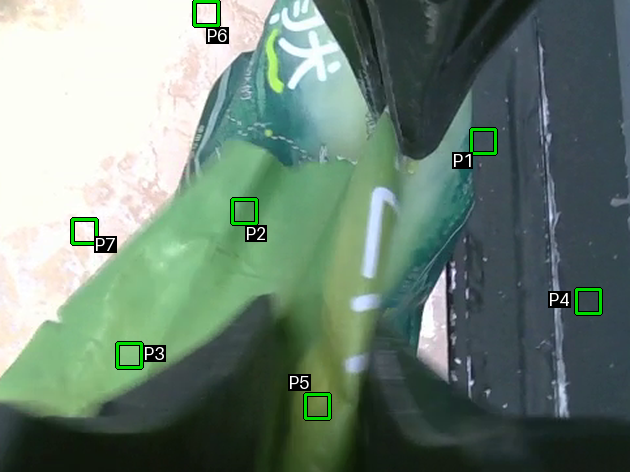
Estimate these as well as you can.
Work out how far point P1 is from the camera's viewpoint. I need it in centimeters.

around 30.8 cm

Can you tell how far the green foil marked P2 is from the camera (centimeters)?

around 16.4 cm

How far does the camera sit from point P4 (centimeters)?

around 28.8 cm

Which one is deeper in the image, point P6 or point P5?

point P6

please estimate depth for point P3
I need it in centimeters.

around 14.9 cm

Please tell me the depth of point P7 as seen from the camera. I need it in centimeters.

around 31.0 cm

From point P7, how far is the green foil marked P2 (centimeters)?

around 18.7 cm

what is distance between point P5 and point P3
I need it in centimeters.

around 6.8 cm

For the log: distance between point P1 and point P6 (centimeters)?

around 19.4 cm

